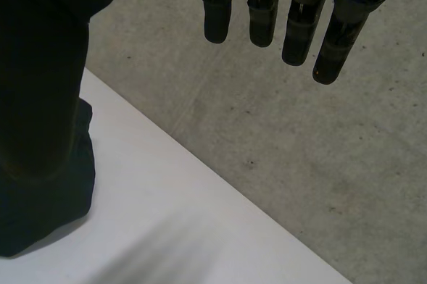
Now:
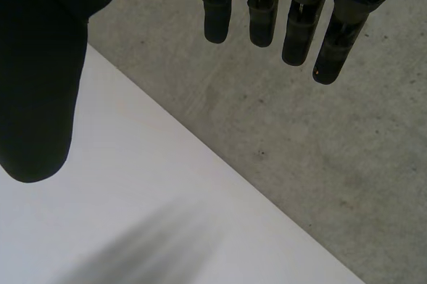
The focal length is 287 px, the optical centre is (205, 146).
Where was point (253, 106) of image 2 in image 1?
[240, 117]
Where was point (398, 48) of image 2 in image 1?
[376, 58]
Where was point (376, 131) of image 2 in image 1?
[360, 137]
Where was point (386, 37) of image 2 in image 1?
[364, 47]
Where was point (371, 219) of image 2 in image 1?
[360, 224]
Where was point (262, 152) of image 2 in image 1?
[251, 162]
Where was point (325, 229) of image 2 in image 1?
[316, 235]
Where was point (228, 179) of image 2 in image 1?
[219, 190]
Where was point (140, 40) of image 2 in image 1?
[127, 55]
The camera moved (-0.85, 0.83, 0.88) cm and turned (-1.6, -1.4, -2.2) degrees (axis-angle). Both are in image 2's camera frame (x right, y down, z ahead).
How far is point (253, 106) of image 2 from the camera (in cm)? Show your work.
In image 1: (240, 117)
Lens distortion: small
Without the rotation = (240, 117) rotated by (1.6, 1.4, 2.2) degrees = (249, 110)
Disparity in x = 249 - 253 = -4 px, too small to triangulate
Depth by eye ≈ 65.4 cm
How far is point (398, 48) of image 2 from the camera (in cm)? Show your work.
In image 1: (376, 58)
Lens distortion: small
Without the rotation = (376, 58) rotated by (1.6, 1.4, 2.2) degrees = (391, 55)
Disparity in x = 391 - 398 = -7 px, too small to triangulate
Depth by eye ≈ 52.5 cm
